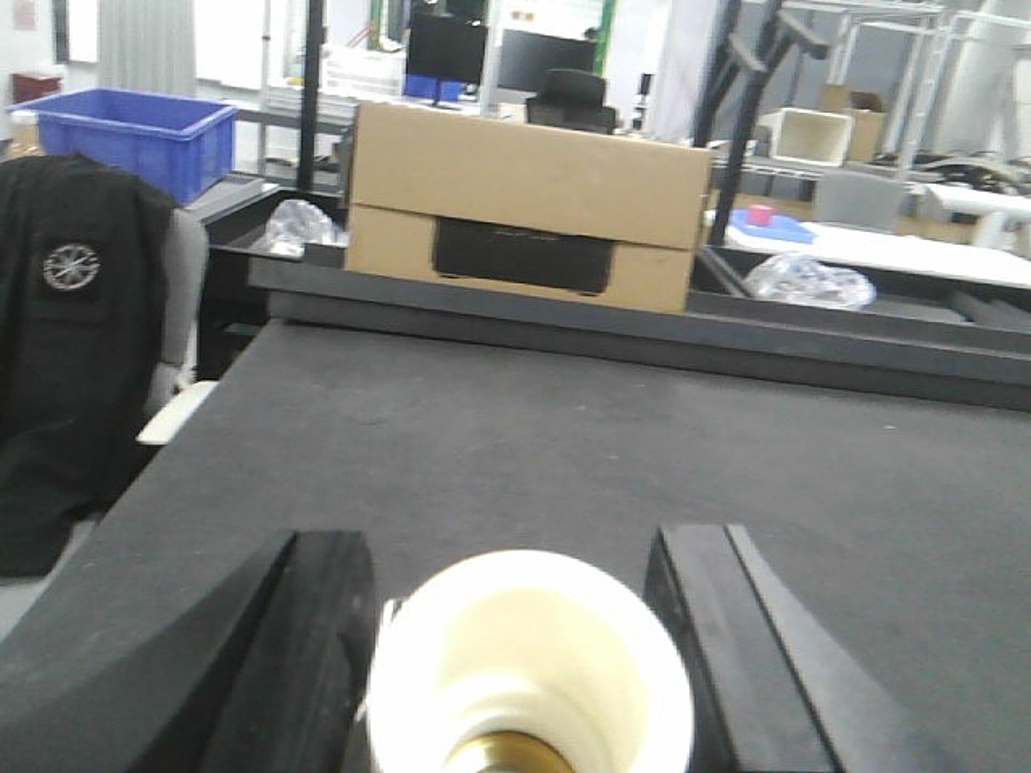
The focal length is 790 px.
Q: How about the cardboard box at (463, 200), does it exceed 0.44 meters across?
A) Yes
B) No
A: B)
Q: Compute the depth of the cardboard box at (463, 200) in camera coordinates.
A) 0.458 meters
B) 1.004 meters
A: B)
Q: Figure out the length of the cardboard box at (463, 200).
A) 0.444 meters
B) 0.786 meters
A: A)
